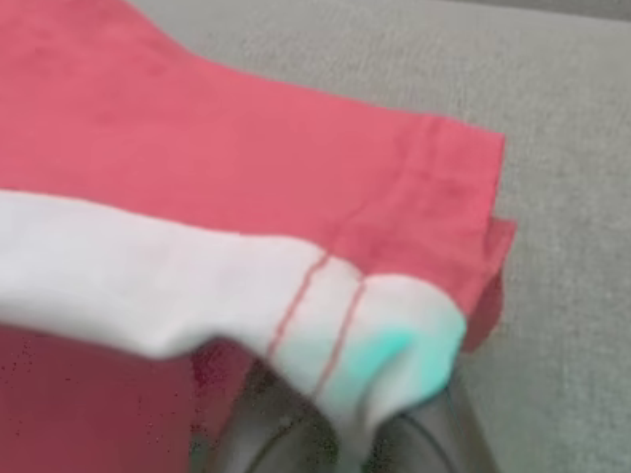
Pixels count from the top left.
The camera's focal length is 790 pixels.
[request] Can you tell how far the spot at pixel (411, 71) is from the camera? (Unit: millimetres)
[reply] ~276 millimetres
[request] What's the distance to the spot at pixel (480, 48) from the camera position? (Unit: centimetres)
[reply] ~29.8 centimetres
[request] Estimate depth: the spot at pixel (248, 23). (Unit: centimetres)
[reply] ~30.6 centimetres
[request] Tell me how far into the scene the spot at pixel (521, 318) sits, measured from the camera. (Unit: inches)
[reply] ~7.2 inches
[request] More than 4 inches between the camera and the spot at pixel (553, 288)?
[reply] Yep
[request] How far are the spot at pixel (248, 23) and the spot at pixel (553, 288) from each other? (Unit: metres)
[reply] ~0.172 metres
